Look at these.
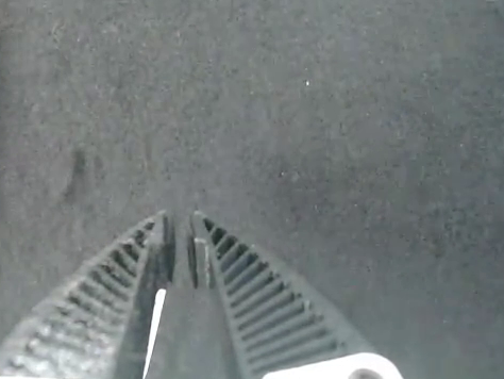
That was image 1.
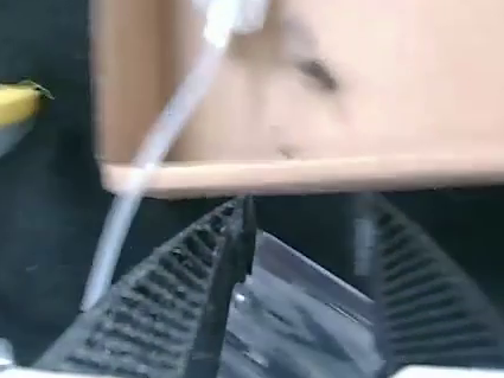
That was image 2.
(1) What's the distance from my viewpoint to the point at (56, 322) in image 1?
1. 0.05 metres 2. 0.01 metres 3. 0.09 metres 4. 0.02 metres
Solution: 3
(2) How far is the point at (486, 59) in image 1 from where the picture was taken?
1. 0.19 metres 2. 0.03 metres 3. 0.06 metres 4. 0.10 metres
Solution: 1
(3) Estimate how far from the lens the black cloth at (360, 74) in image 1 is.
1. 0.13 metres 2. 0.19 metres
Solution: 2
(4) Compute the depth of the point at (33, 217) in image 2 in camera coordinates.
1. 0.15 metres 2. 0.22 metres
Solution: 2
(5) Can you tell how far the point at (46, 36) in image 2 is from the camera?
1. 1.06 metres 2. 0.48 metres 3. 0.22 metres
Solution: 3
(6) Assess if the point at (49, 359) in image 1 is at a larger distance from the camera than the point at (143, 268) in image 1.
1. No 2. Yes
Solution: 1
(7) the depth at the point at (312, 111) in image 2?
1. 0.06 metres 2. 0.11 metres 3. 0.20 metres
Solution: 3
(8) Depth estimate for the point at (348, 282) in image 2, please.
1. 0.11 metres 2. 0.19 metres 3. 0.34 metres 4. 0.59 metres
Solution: 2
